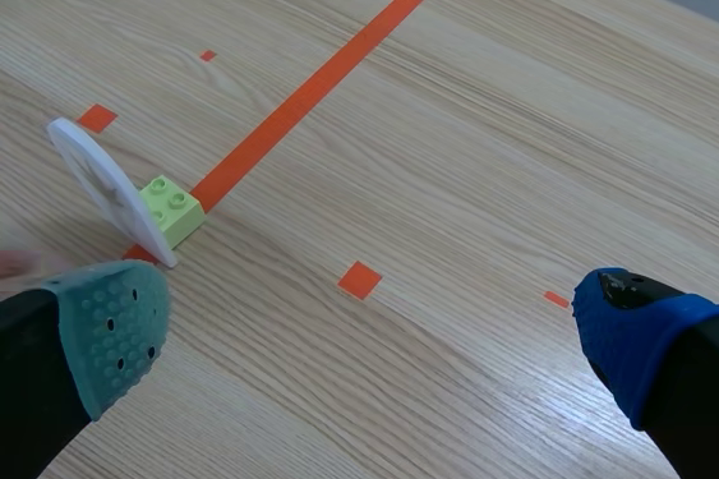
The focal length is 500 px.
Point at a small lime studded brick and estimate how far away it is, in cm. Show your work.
Pixel: (176, 212)
Opposite edges: (157, 178), (189, 233)
Apparent size = √((189 − 157)² + (233 − 178)²) = 64 px
Real size ≈ 3.7 cm
Distance = focal length × real size / apparent size = 500 × 3.7 / 64 = 28.9 cm
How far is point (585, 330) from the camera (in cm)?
10.4
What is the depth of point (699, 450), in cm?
7.8
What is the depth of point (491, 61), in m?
0.390
